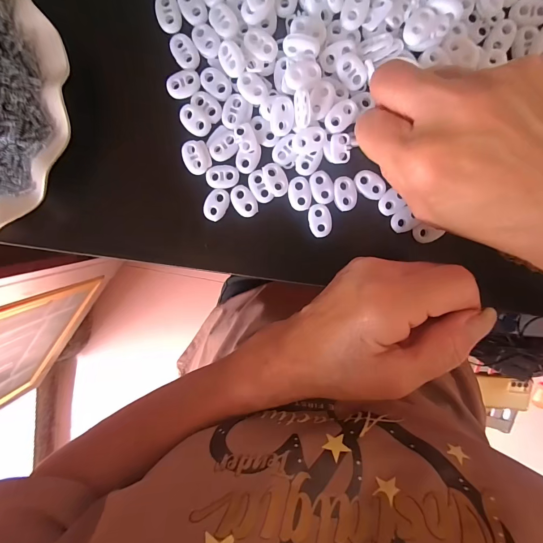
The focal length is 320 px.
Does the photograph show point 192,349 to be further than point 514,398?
No

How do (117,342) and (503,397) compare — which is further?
(117,342)

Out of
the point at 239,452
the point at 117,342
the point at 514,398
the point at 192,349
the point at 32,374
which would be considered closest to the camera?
the point at 239,452

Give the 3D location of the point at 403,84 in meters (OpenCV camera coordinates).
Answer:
(0.064, -0.091, 0.158)

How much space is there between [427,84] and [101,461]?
1.006ft

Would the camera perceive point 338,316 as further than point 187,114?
No

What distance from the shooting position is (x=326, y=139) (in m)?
0.21

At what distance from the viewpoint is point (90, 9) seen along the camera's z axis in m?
0.23

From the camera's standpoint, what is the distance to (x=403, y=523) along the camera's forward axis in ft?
0.51

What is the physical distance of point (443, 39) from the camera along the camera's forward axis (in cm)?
19.7

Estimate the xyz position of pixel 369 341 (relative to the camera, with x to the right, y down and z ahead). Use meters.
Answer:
(0.049, 0.035, 0.160)

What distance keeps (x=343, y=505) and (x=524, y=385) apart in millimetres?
711

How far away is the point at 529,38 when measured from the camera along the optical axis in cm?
19.9

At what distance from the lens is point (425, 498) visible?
0.16 metres

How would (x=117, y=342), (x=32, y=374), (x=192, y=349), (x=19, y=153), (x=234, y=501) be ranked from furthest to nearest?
1. (x=117, y=342)
2. (x=32, y=374)
3. (x=192, y=349)
4. (x=19, y=153)
5. (x=234, y=501)

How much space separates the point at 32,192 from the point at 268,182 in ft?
0.52

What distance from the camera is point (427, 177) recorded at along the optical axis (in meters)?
0.14

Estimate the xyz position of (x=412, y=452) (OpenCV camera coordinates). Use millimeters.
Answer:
(80, 102, 184)

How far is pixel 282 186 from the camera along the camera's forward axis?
22.1cm

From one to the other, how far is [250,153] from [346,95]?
0.07 metres

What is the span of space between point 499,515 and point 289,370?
121mm

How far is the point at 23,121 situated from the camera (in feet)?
0.66

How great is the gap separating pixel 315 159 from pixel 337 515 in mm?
205
